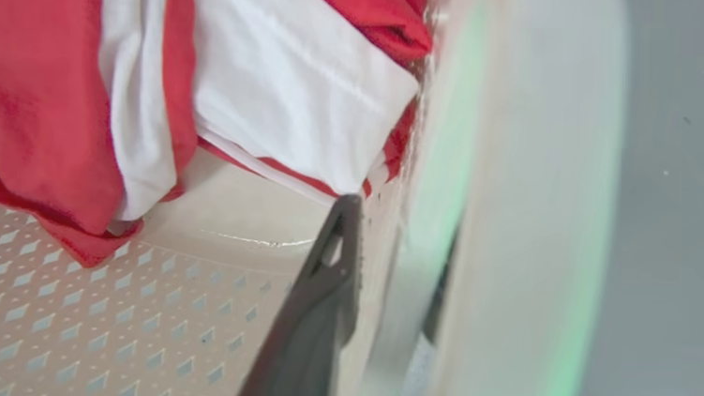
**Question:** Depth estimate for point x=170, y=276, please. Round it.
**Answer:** approximately 22 cm

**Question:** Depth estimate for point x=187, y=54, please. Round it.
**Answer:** approximately 16 cm

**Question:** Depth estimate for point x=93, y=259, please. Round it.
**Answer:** approximately 22 cm

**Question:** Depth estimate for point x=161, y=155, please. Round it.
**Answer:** approximately 17 cm

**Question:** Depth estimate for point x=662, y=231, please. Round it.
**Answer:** approximately 20 cm

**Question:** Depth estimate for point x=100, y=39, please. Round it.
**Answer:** approximately 15 cm

